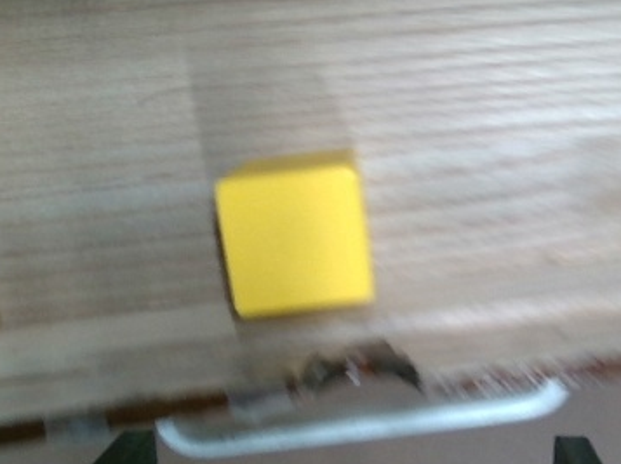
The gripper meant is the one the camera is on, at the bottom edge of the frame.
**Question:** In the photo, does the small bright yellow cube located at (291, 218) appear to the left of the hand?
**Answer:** Yes

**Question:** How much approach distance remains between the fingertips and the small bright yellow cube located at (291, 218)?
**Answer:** I'd say 2.9 in.

